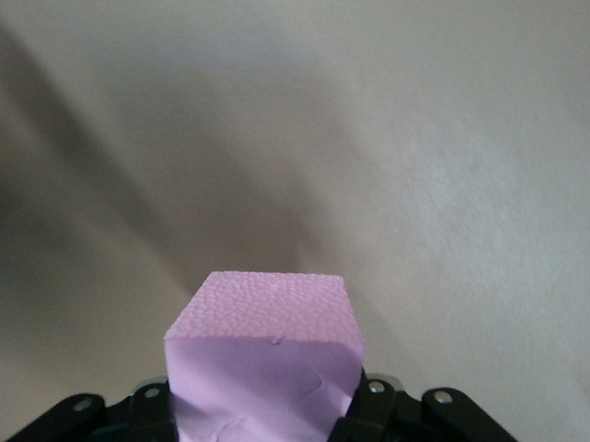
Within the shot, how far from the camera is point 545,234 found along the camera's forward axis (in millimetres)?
192

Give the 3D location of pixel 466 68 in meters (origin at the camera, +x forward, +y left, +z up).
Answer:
(0.179, -0.086, 0.078)

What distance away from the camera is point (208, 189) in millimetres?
209

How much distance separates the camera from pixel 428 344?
21.5 cm

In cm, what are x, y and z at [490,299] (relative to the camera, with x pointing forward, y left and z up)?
(20.4, -11.1, -4.5)

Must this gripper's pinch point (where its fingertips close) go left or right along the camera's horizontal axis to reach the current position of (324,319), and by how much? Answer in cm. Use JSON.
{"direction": "right", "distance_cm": 2.1}

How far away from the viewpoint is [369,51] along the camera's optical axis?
183mm

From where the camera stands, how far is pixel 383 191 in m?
0.198

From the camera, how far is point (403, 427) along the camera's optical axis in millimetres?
102

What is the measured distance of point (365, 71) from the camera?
18.5 centimetres

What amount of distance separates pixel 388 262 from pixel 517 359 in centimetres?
9.7

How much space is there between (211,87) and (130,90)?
0.158 ft

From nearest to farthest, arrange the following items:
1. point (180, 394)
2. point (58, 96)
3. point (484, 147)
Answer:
point (180, 394), point (484, 147), point (58, 96)

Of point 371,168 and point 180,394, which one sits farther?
point 371,168

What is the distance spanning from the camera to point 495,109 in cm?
18.2

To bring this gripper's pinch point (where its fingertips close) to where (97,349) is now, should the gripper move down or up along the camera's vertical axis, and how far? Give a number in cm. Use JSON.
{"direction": "down", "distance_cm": 2.8}

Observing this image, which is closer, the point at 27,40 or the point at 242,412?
the point at 242,412

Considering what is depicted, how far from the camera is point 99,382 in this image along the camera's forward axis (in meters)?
0.252

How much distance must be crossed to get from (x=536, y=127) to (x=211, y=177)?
176 mm

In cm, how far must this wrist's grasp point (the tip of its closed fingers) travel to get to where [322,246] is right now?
6.9

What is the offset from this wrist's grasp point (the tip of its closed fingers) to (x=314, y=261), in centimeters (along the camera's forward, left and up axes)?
(4.8, -2.1, 3.6)

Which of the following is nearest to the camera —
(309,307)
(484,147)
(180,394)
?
(180,394)

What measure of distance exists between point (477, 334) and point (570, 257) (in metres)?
0.066

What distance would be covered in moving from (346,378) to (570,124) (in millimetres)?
171

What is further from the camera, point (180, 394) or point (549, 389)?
point (549, 389)

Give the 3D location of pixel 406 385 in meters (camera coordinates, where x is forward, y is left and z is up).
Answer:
(0.222, -0.068, -0.102)

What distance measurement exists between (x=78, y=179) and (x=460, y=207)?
8.90 inches
